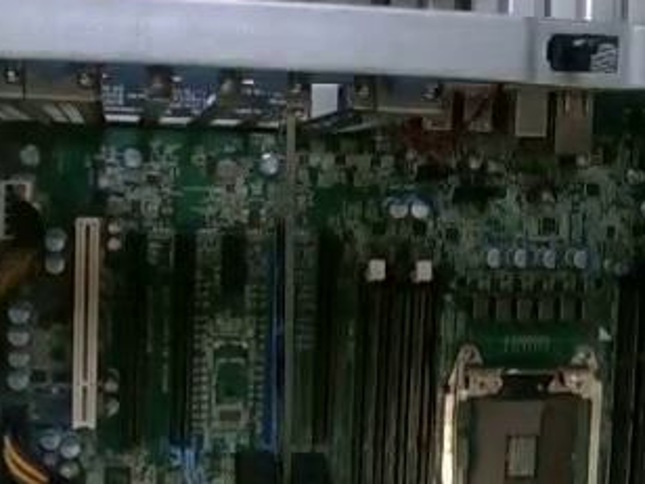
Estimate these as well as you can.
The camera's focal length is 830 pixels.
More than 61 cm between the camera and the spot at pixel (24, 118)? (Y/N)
N
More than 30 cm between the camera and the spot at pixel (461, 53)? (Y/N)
N
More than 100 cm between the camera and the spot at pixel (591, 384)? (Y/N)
N
